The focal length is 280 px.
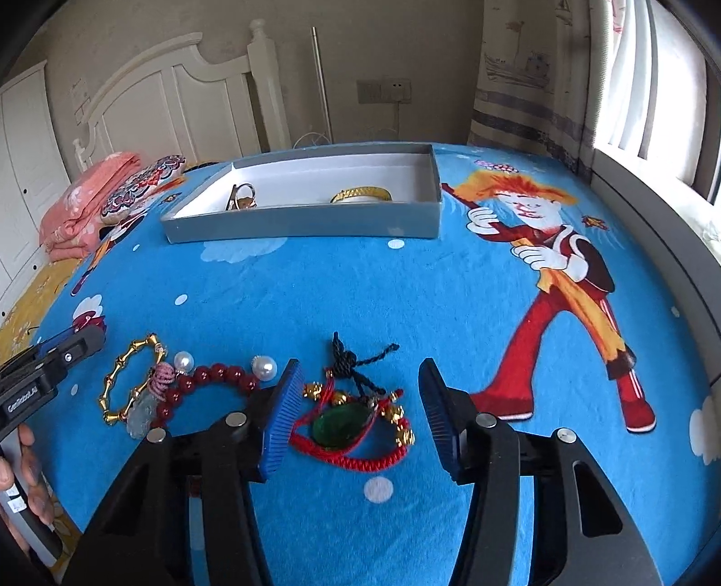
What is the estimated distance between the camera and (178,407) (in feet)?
0.436

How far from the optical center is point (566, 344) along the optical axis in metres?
0.138

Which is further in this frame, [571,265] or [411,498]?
[571,265]

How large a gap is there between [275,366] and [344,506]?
0.082 m

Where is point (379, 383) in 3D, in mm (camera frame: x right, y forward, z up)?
(10, 140, -47)

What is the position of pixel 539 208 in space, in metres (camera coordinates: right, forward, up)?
(0.194, 0.250, 0.093)

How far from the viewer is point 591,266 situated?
7.13 inches

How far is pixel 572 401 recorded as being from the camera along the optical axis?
11.2cm

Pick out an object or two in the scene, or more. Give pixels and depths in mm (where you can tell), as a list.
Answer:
- red cord charm [348,423]
- shallow grey box [305,225]: 230 mm
- gold band [360,191]

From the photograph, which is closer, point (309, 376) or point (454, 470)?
point (454, 470)

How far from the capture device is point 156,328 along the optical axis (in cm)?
18.2

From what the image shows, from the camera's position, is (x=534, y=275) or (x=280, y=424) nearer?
(x=280, y=424)

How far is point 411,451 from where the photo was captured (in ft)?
0.369

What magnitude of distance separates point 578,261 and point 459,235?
0.112 metres

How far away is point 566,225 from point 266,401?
0.982 ft

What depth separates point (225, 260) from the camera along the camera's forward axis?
0.760 ft

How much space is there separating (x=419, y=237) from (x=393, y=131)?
2.662 feet

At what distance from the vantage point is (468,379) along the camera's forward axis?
0.440 ft
